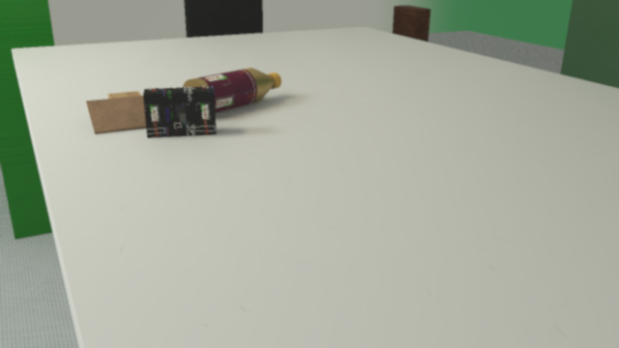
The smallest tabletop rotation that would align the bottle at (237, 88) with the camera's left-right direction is 48°.
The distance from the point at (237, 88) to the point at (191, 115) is 14.7 centimeters.
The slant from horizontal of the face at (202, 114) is 90°.
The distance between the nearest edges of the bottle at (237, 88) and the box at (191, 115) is 4.7 centimeters.
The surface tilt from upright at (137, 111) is 72°.
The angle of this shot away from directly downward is 68°.
